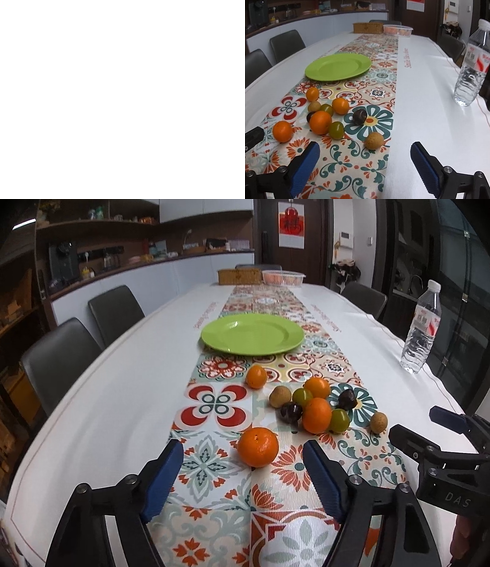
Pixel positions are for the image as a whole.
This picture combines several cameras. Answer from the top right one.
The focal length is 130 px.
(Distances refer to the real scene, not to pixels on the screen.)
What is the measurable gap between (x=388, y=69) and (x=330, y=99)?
218mm

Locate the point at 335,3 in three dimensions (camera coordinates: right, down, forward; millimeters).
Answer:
(-576, -1777, 1834)

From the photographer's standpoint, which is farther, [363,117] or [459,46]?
[459,46]

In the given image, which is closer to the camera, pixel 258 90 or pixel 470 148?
pixel 470 148

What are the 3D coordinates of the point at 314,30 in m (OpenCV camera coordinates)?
(-0.689, -0.911, 1.399)

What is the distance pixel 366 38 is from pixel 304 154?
2.927 ft

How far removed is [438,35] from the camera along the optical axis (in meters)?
1.886

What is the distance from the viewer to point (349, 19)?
1779mm

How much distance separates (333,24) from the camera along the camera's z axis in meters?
1.812

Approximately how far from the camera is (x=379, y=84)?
1.102 feet

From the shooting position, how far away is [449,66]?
1.543ft

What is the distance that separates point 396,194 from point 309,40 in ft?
5.506

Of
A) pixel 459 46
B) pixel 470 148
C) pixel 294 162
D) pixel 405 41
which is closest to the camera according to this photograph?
pixel 294 162

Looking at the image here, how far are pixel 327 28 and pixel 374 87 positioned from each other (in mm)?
1823

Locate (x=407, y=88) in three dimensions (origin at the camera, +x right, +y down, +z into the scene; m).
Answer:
(0.104, -0.029, 0.321)

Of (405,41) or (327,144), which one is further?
(405,41)

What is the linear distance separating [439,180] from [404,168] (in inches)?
4.44

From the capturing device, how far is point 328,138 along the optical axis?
0.203 m

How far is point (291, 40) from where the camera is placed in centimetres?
99.3

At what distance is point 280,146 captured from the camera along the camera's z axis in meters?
0.181

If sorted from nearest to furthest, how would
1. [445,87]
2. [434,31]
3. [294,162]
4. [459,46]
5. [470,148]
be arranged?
[294,162]
[470,148]
[445,87]
[459,46]
[434,31]

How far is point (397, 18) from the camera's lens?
1992mm

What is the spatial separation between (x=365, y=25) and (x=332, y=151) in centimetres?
107.8
